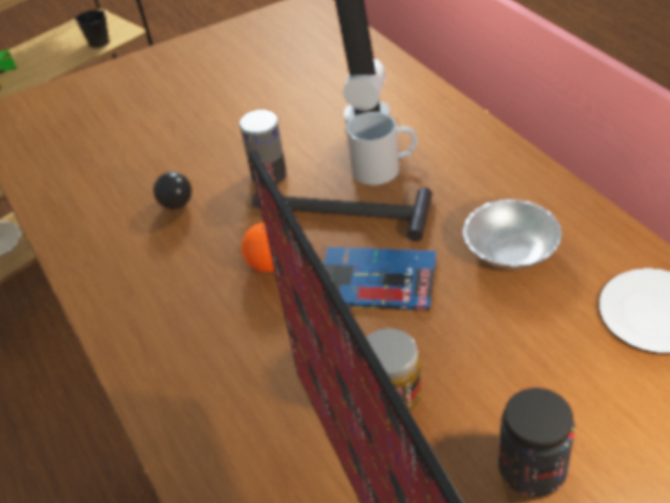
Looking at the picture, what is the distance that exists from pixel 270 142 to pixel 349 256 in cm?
25.9

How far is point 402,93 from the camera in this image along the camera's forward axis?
5.507ft

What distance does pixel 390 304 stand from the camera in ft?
4.107

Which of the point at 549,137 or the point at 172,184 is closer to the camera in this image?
the point at 172,184

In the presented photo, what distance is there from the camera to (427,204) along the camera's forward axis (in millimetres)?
1391

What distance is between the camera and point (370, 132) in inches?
59.06

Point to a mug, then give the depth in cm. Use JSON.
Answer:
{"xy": [379, 153], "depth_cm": 143.1}

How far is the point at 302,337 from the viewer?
906 millimetres

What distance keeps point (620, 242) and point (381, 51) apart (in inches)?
29.25

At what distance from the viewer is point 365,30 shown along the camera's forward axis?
57.16 inches

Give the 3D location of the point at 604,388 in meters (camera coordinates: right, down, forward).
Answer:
(0.368, 0.187, 1.110)

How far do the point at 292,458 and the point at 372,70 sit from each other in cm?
74.0

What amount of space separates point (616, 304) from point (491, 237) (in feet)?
0.770

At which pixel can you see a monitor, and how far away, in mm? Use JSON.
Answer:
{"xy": [393, 500], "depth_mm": 717}

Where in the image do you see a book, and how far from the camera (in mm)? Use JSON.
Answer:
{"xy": [383, 277], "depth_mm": 1293}

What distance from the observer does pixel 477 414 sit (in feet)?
3.619

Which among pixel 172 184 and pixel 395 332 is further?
pixel 172 184

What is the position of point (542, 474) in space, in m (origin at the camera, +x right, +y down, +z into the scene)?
(0.245, 0.263, 0.964)

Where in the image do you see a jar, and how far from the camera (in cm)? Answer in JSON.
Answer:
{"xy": [535, 442], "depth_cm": 92.9}

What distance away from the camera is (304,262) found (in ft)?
2.408
